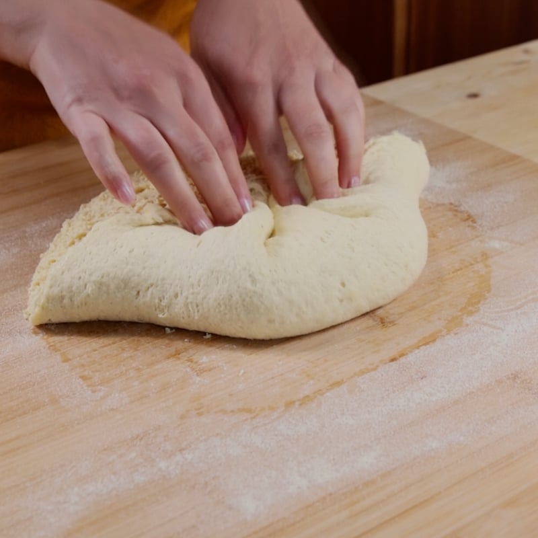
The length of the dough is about 0.260 meters.
